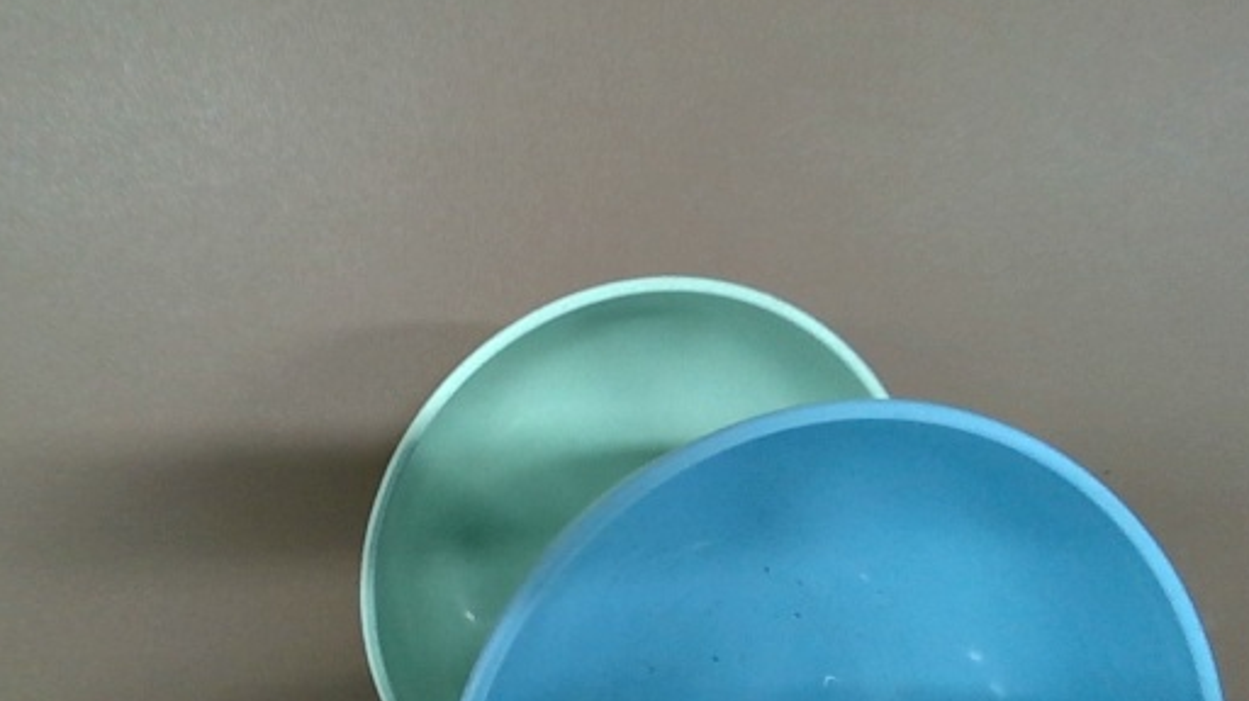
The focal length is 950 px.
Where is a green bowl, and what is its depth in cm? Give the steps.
Position in the image: (544, 483)
Endpoints: (361, 616), (778, 299)
Size in the image = √((778 - 361)² + (616 - 299)²) = 524 px
Actual size ≈ 12.3 cm
Depth = focal length × actual size / size in the image = 950 × 12.3 / 524 = 22.3 cm
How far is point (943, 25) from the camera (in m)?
0.271
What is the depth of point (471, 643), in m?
0.249
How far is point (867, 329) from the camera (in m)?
0.281
